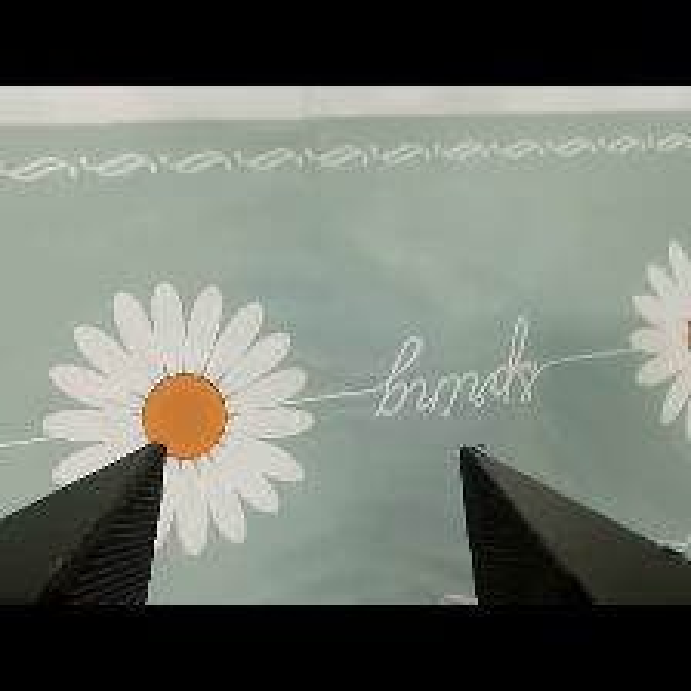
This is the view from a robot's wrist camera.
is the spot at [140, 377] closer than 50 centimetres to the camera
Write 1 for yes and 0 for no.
1
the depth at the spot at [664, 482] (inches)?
16.9 inches
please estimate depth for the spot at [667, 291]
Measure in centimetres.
43.5 centimetres
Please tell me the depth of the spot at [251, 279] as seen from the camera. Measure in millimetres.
348 millimetres
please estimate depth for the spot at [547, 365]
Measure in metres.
0.404 metres
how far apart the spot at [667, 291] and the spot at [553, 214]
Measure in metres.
0.089 metres
